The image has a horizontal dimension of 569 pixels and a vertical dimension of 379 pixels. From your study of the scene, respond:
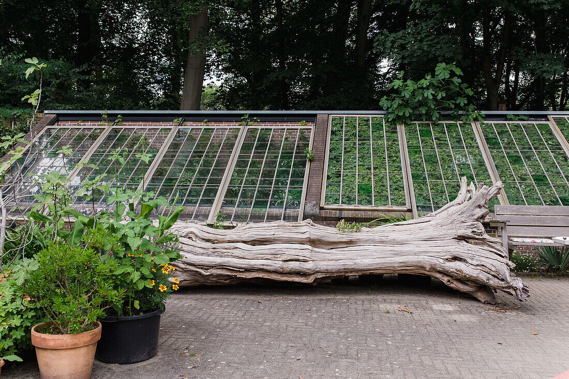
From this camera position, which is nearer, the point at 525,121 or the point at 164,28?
the point at 525,121

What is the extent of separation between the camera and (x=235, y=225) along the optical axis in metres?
7.70

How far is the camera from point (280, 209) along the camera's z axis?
26.4 feet

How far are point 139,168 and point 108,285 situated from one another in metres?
6.10

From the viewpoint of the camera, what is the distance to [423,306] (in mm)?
5773

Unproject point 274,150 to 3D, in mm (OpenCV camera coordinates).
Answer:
(-223, -903, 9523)

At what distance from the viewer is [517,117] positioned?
9883mm

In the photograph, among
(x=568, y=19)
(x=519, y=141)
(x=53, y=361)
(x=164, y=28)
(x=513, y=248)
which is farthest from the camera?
(x=164, y=28)

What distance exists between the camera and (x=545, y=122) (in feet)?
32.0

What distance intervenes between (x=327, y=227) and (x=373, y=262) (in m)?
0.98

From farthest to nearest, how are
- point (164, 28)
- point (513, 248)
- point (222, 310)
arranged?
point (164, 28), point (513, 248), point (222, 310)

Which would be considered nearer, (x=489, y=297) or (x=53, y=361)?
(x=53, y=361)

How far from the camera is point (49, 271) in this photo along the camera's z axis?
10.8 ft

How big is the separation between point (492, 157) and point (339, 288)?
480 cm

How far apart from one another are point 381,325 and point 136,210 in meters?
4.38

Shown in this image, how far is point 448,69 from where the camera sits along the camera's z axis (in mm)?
9828

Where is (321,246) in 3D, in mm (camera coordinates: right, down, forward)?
(587, 903, 6496)

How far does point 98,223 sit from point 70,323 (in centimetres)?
104

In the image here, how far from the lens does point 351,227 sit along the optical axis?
6.77 meters

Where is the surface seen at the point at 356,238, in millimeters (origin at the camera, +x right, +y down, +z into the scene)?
(1136, 774, 6441)

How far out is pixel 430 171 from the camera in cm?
869

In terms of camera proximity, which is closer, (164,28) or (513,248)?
(513,248)

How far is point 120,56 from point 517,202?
19.2m
